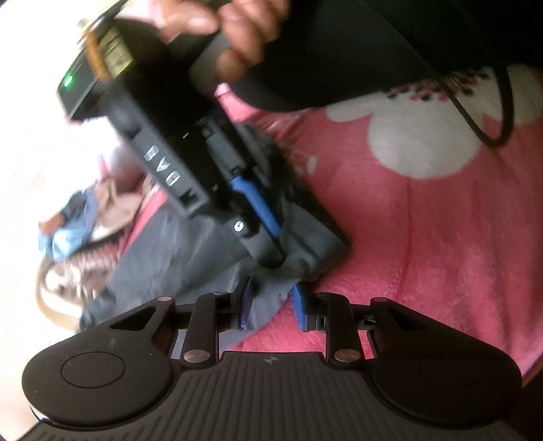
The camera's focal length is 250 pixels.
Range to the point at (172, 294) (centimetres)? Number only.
21.0
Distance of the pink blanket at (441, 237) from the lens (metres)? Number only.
0.112
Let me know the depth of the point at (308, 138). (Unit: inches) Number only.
8.7
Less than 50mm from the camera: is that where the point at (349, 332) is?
nope
